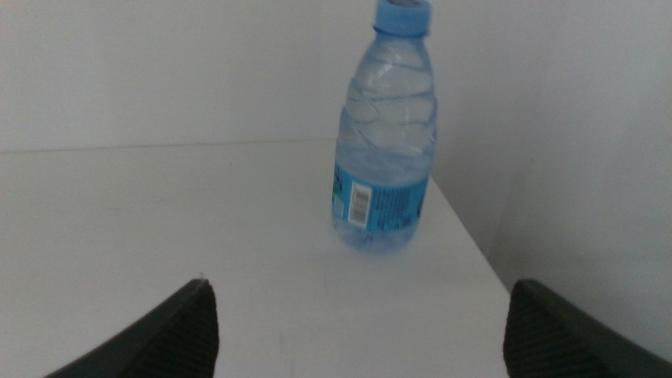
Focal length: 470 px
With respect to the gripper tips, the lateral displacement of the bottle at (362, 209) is 1.0 centimetres to the right.
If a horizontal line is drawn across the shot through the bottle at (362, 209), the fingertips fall below it.
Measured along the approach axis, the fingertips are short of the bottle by 18.4 centimetres.
